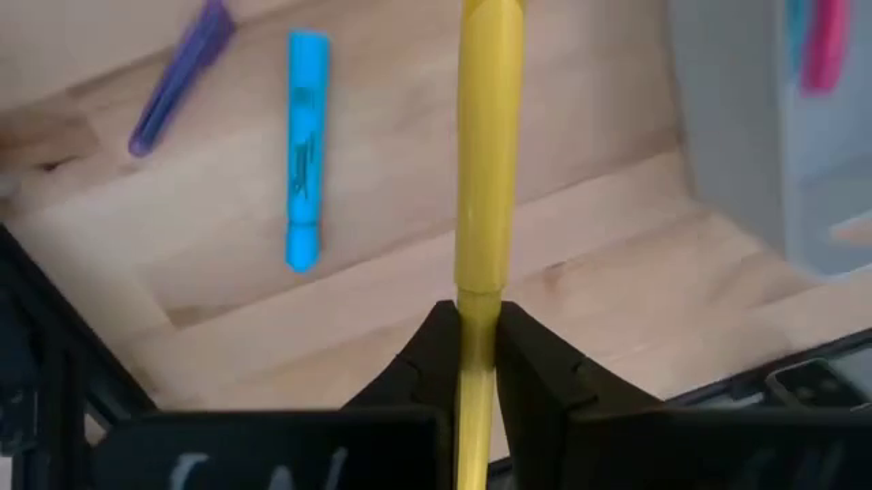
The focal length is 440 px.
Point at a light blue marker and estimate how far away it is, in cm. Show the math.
Position in the image: (307, 147)
Edges: (305, 273), (309, 33)
Apparent span = √((309 − 305)² + (273 − 33)²) = 240 px
Real span ≈ 12.0 cm
Distance = focal length × real span ÷ apparent span = 440 × 12.0 ÷ 240 = 22.0 cm
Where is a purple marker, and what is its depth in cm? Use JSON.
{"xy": [183, 75], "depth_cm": 20.4}
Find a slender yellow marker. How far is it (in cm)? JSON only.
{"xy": [487, 191], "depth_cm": 8.0}
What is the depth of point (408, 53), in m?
0.22
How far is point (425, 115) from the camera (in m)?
0.23
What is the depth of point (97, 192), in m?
0.23
